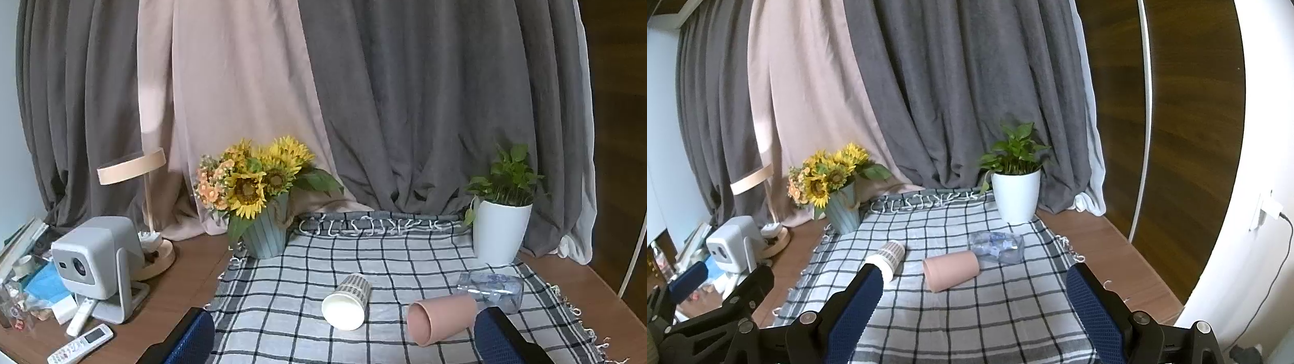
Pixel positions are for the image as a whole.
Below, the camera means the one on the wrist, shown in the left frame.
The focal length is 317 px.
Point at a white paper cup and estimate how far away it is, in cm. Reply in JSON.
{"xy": [347, 301], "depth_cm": 49.7}
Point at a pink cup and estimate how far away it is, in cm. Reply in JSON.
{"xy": [442, 320], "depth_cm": 44.7}
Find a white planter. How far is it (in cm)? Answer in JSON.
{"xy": [500, 231], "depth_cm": 63.2}
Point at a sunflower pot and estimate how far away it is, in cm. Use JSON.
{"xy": [266, 234], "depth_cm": 71.0}
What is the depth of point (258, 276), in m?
0.670
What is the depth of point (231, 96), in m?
0.704
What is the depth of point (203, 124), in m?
0.713
